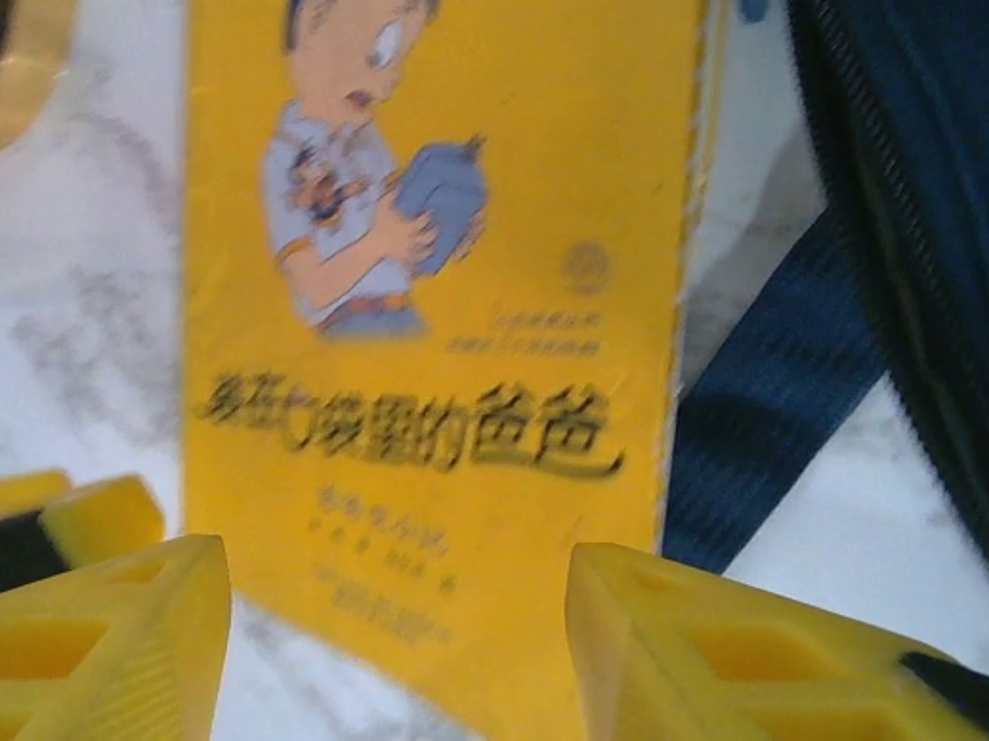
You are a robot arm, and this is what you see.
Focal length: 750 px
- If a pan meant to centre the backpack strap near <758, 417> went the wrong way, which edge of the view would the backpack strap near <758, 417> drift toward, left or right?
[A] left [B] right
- [B] right
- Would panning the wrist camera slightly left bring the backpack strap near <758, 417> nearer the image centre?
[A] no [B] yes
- [A] no
